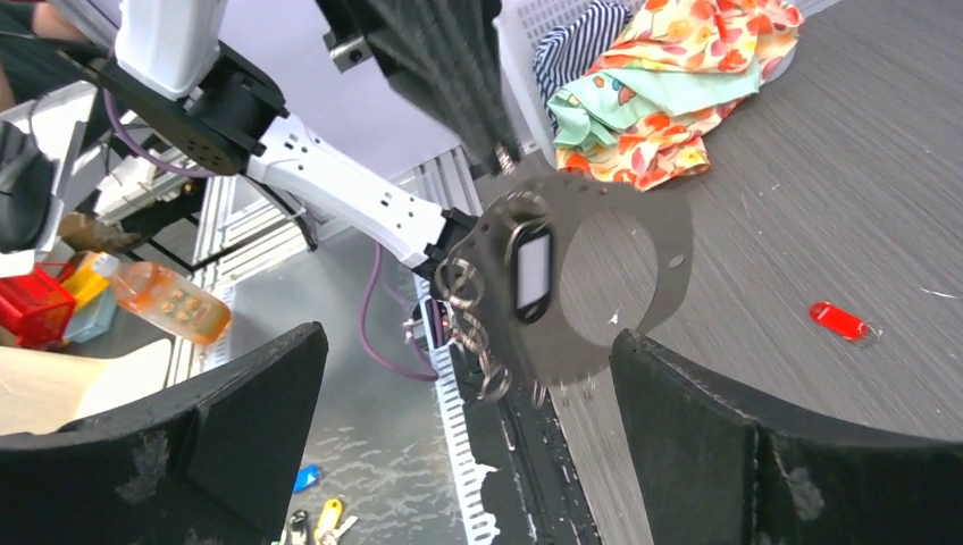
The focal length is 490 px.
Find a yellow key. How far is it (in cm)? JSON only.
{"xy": [329, 519], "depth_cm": 55.9}
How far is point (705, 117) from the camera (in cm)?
63.0
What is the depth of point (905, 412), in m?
0.413
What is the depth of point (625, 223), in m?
0.623
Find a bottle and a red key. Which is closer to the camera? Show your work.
Bottle: at (155, 292), depth ≈ 70.5 cm
Red key: at (834, 318), depth ≈ 46.8 cm
Comparison: 46.8 < 70.5
Answer: red key
